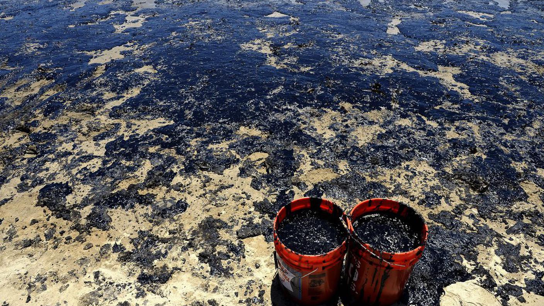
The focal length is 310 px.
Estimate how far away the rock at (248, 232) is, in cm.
438.3
